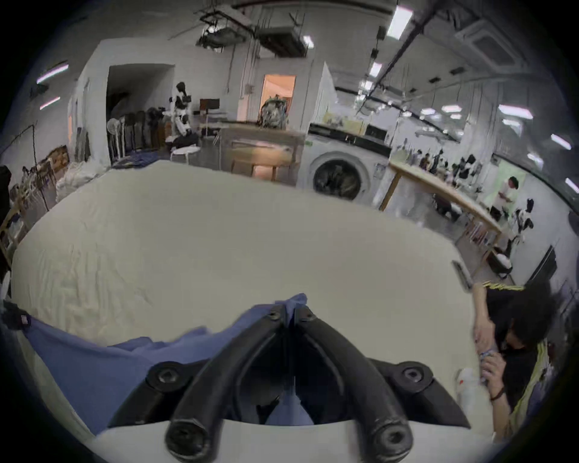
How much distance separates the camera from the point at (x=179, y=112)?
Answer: 248.1 centimeters.
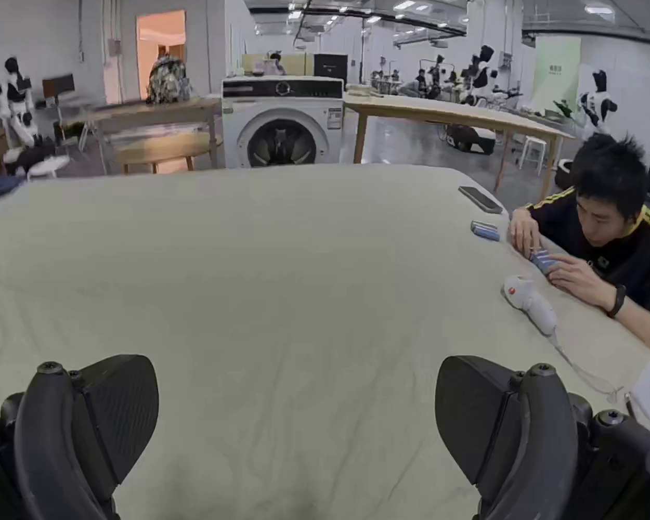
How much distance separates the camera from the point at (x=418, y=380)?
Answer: 34.3 centimeters.
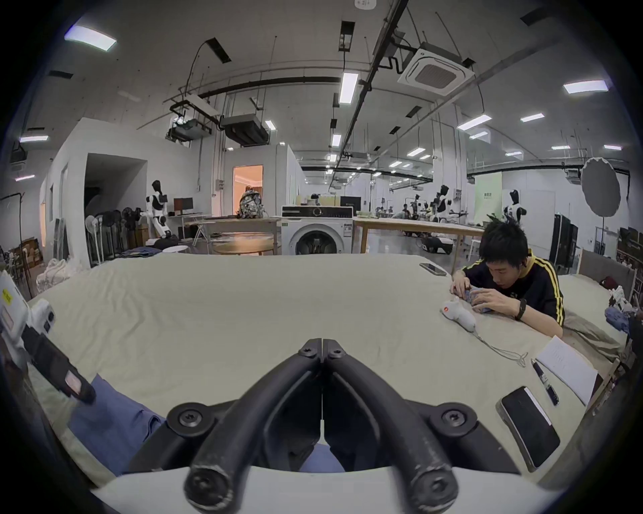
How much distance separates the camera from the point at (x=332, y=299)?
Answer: 55.8 centimeters.
